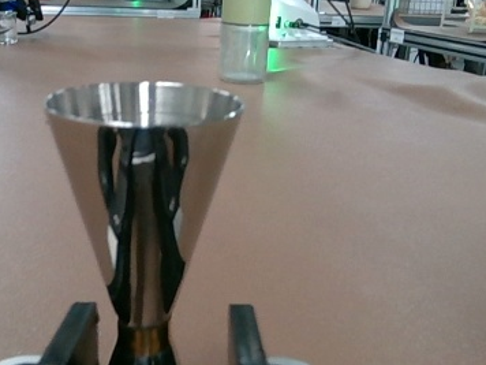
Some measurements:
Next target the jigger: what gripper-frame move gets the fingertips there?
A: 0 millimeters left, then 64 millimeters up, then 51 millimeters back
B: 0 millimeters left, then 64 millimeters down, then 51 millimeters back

A

